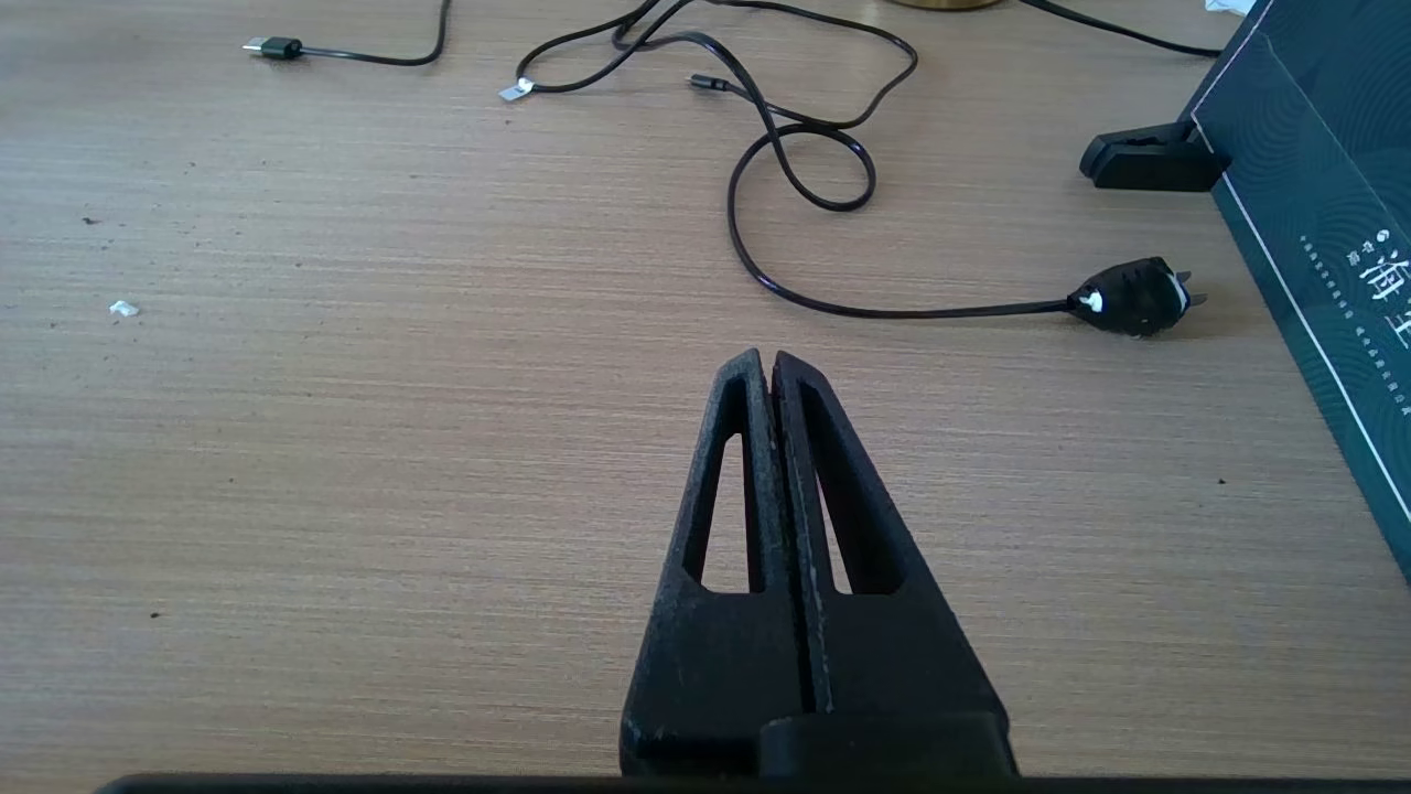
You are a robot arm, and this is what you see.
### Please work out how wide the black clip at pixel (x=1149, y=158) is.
About 1.4 inches

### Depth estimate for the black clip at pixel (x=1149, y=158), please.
About 15.3 inches

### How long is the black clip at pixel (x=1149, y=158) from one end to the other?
About 2.9 inches

